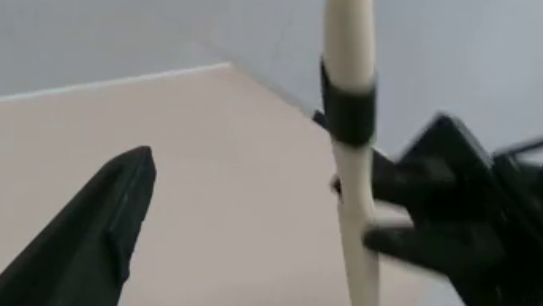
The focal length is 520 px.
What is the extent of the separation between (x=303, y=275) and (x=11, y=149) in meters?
0.396

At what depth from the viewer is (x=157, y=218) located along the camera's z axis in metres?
0.660

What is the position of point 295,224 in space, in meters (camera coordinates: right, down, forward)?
(0.037, 0.109, 0.779)

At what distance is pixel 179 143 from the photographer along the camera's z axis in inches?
32.73

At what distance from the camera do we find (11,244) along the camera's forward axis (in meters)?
0.539

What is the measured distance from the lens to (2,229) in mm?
552

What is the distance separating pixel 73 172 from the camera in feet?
2.218

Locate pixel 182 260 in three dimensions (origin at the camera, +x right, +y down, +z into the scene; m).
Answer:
(-0.104, 0.128, 0.615)

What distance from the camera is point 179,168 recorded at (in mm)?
776

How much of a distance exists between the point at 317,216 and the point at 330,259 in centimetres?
9.9

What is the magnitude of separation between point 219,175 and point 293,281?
0.733 feet

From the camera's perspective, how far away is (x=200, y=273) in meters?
0.608

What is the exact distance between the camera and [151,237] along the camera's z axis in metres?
0.625
